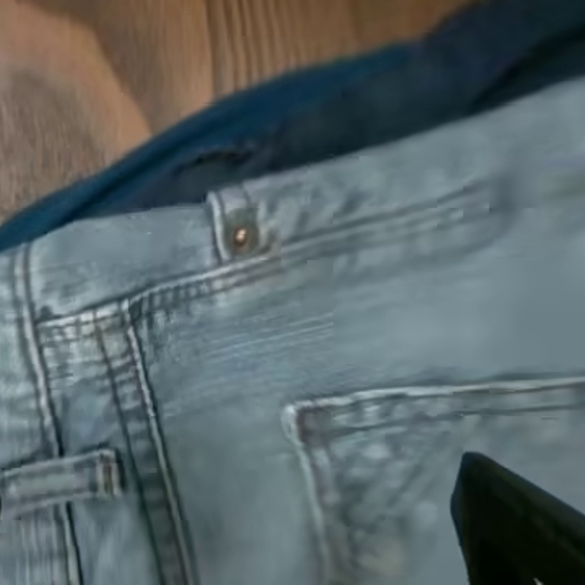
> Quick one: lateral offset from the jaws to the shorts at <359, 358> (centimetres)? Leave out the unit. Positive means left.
-4.1
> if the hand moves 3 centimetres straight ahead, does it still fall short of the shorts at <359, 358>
Yes.
